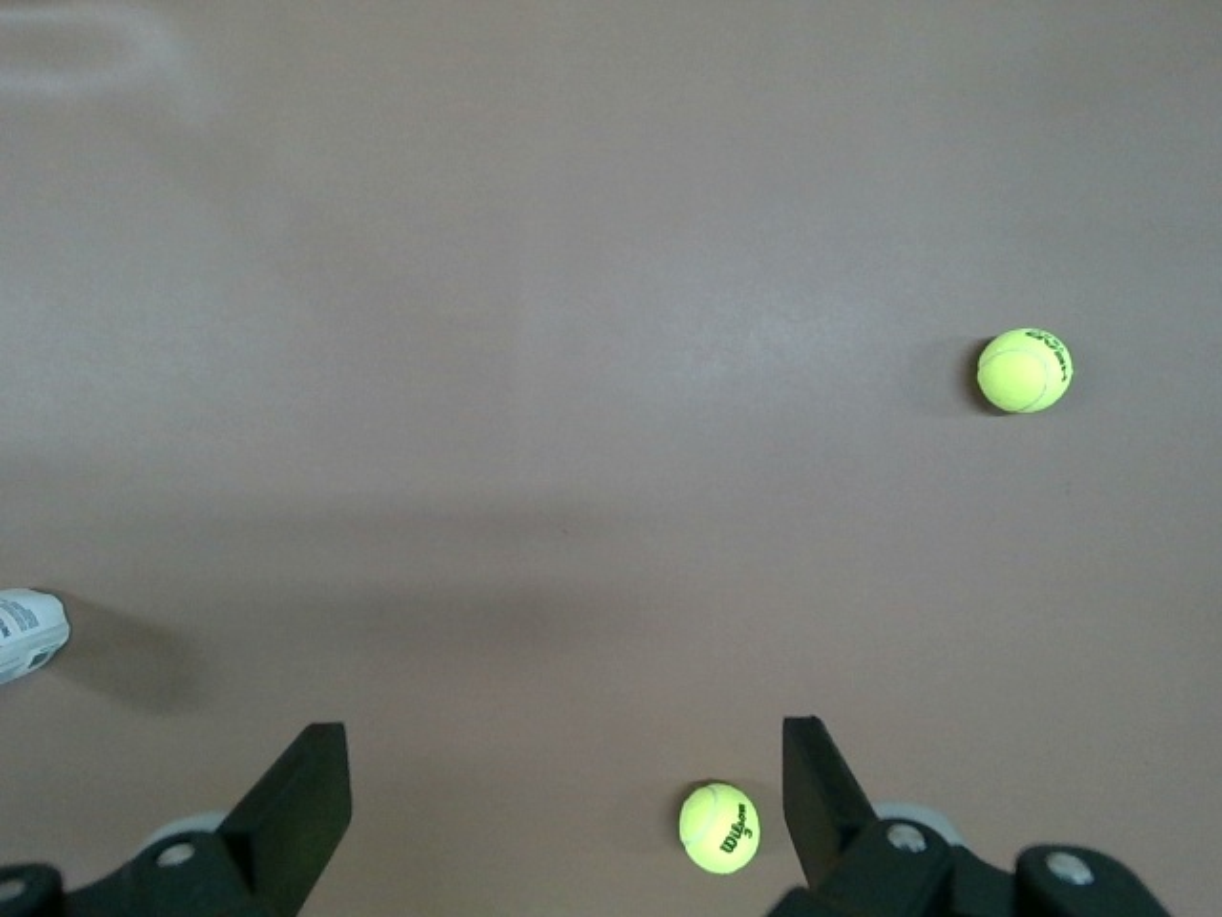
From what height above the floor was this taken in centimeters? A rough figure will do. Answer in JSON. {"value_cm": 63}
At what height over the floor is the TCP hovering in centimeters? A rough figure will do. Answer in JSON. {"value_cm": 48}
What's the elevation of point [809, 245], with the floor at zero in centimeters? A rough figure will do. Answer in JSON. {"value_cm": 0}
